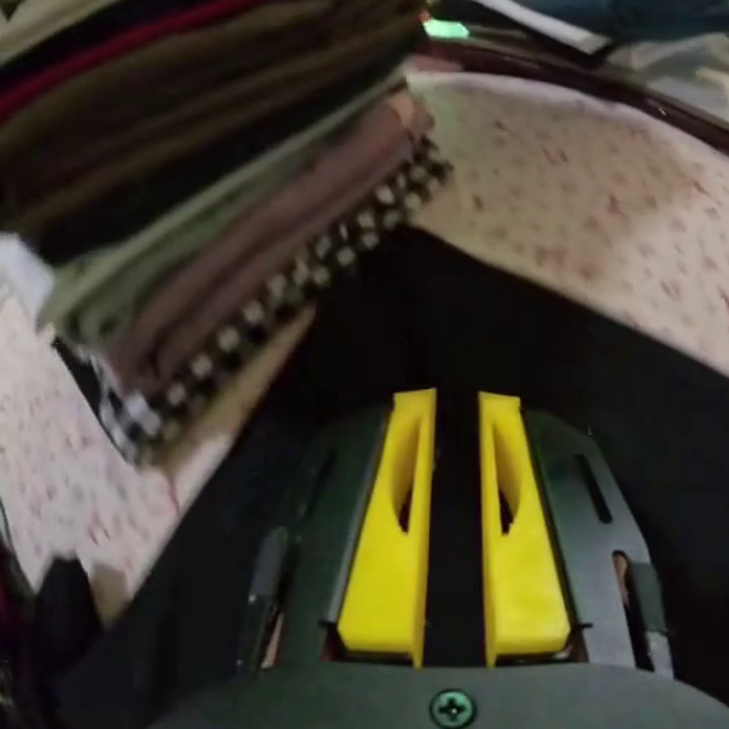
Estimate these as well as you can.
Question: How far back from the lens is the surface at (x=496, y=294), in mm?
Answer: I'd say 270 mm.

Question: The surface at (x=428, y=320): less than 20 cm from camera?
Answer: no

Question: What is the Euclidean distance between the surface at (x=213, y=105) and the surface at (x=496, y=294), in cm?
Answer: roughly 21.5 cm

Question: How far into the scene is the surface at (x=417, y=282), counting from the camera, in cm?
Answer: Estimated at 29.6 cm.

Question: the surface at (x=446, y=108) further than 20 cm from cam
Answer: yes

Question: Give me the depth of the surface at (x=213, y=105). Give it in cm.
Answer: It's 19.2 cm away.

